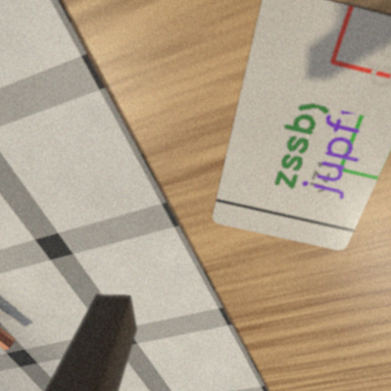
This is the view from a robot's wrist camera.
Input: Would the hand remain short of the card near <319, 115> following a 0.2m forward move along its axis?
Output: no
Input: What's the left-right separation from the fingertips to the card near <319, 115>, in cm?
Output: 1.1cm right, approximately.
